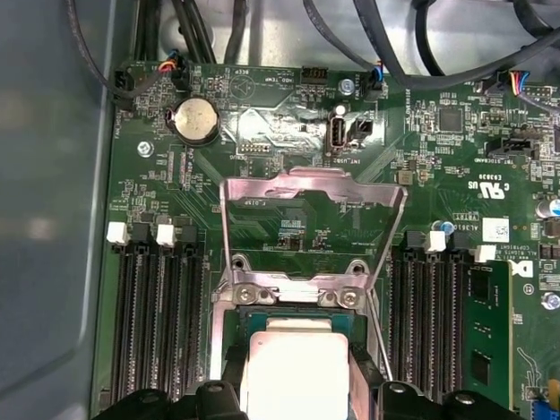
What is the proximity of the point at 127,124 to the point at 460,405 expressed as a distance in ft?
0.561

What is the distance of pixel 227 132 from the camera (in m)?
0.170

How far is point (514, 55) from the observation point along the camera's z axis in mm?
165

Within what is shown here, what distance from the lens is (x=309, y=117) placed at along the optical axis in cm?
17.2

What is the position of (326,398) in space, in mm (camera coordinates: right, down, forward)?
(19, 78, 147)

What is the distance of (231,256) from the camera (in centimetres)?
16.3

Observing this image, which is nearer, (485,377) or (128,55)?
(485,377)

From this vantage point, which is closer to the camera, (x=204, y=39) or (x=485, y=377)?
(x=485, y=377)

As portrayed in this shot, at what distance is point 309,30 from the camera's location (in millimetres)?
191

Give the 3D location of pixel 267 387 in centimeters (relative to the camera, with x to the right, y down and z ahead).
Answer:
(-0.5, 7.4, 14.7)

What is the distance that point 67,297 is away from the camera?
0.458 feet

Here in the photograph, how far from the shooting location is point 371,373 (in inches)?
4.86

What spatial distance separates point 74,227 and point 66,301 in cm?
2.9

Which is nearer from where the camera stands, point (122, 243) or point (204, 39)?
point (122, 243)

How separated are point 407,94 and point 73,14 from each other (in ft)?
0.482

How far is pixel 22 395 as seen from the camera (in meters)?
0.115

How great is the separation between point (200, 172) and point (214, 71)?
0.050 metres

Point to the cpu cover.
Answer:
(306, 182)
